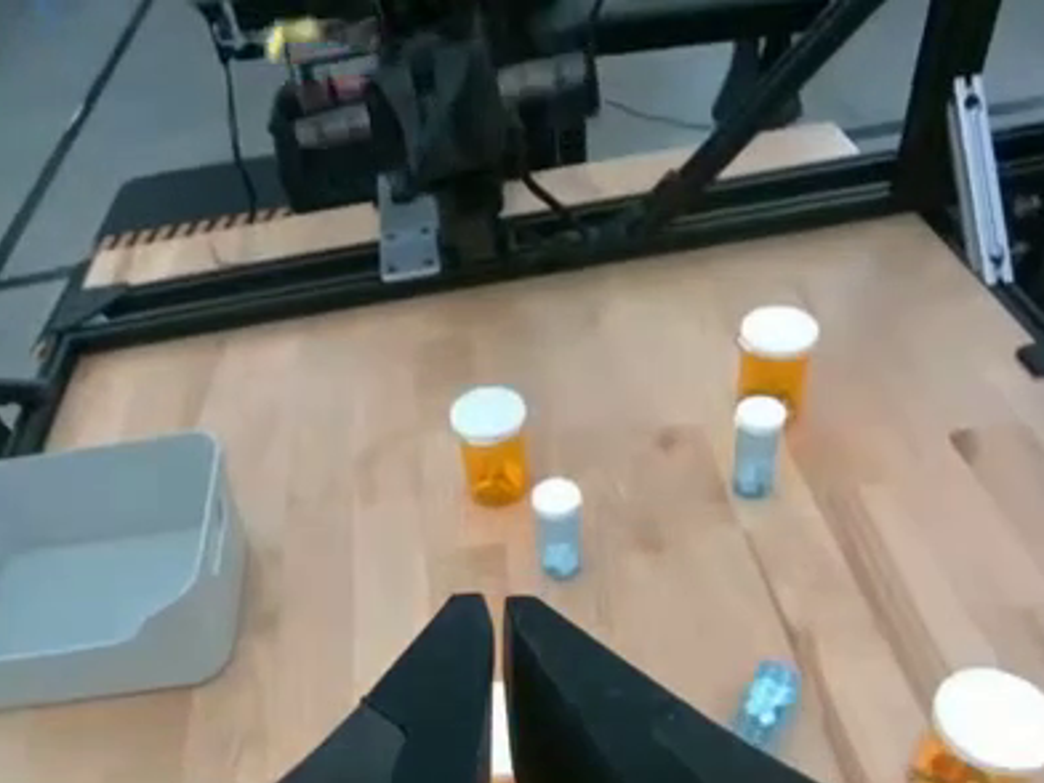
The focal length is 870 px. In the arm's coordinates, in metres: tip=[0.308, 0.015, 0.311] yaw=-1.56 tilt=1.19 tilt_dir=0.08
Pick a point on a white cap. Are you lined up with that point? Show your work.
White cap: pixel (1002, 728)
Where the gripper would land if lowered vertically: below the picture
Error right in the picture: about 0.178 m
Error up in the picture: about 0.117 m
Picture right, in the arm's axes = (cos(yaw), sin(yaw)) = (cos(-1.56), sin(-1.56)) = (0.011, -1.000)
Picture up, in the arm's axes = (-sin(yaw), cos(yaw)) = (1.000, 0.011)
Move = error right * picture right + error up * picture up = 0.178 * (0.011, -1.000) + 0.117 * (1.000, 0.011) = (0.119, -0.177) m
Target = tip + move = (0.308, 0.015) + (0.119, -0.177) = (0.427, -0.162) m
Length of the move = sqrt(0.119^2 + (-0.177)^2) = 0.213 m
Lined up (within 0.02 m)? 0.213 >= 0.02, so no
